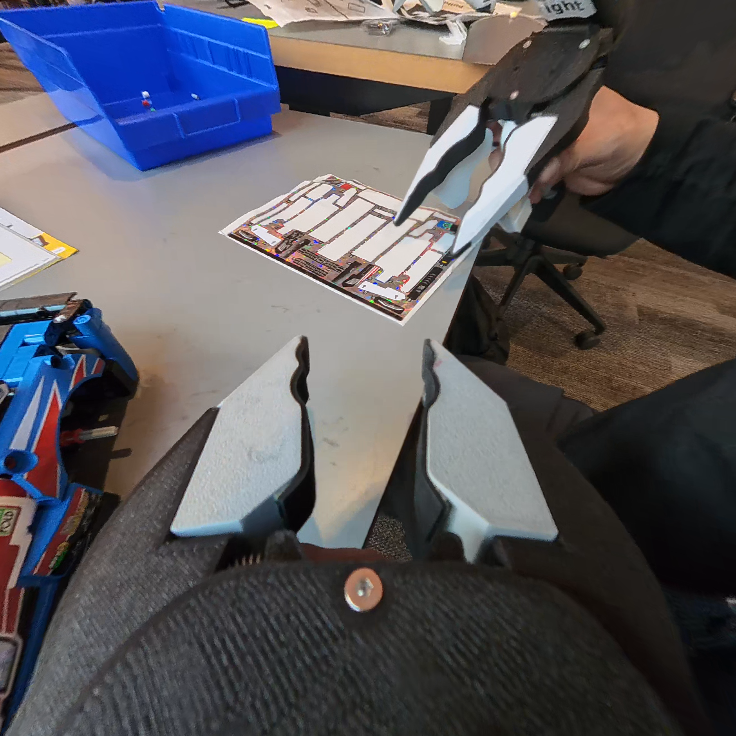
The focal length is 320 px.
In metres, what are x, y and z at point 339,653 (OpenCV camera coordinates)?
(-0.004, 0.039, 0.043)

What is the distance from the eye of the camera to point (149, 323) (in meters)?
0.226

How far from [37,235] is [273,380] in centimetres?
34.6

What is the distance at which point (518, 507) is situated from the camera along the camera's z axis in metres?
0.066

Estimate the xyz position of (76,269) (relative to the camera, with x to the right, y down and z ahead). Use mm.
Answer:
(-240, -81, 260)

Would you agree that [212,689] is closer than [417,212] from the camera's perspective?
Yes

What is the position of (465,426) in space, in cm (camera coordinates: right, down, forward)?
(2.6, 1.6, 8.5)

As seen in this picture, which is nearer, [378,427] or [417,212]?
[378,427]

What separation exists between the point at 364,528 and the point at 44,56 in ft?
1.828

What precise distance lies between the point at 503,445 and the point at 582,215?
95.0cm

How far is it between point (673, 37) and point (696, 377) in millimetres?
1135

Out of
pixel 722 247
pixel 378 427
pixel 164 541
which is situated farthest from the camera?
pixel 722 247

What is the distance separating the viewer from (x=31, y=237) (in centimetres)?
28.3

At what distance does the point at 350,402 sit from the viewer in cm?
19.2

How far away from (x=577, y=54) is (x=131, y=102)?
63.3cm

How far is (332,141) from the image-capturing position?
1.424 feet

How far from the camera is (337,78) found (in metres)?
0.470

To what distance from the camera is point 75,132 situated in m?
0.431

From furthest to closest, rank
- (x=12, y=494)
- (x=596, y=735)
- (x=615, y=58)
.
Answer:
(x=615, y=58)
(x=12, y=494)
(x=596, y=735)

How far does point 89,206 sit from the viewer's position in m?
0.319

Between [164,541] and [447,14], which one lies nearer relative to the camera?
[164,541]

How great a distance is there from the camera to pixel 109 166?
1.225 feet

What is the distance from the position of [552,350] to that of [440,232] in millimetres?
998
